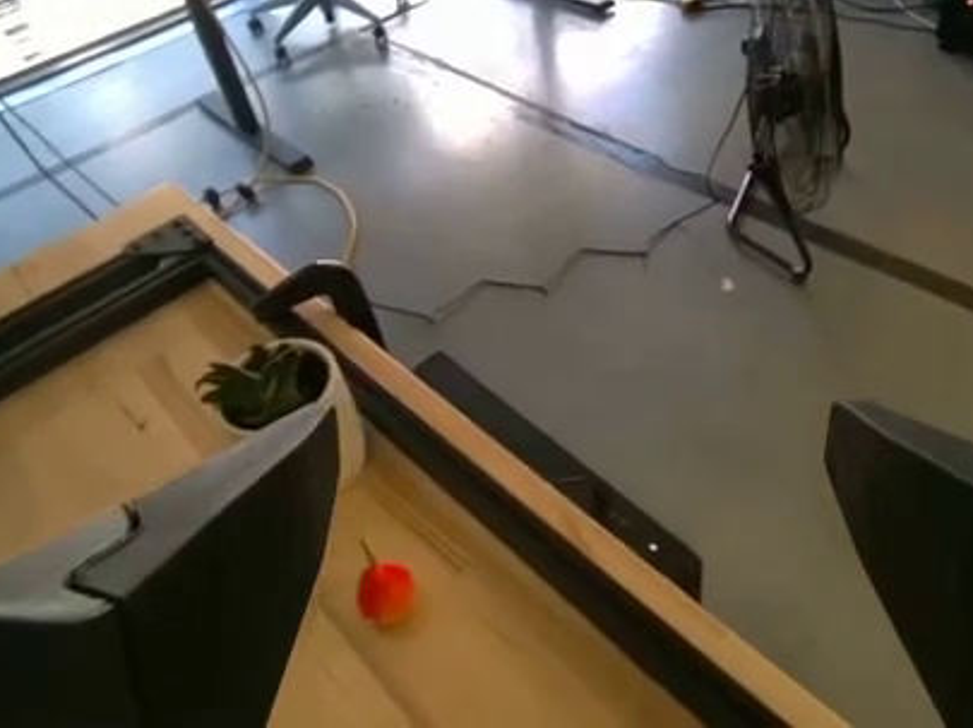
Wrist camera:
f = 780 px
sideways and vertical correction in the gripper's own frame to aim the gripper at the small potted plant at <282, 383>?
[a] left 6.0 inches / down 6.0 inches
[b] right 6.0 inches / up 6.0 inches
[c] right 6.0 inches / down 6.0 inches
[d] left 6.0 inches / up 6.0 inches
[a]
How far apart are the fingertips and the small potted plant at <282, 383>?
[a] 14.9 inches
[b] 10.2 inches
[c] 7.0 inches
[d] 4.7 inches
[a]
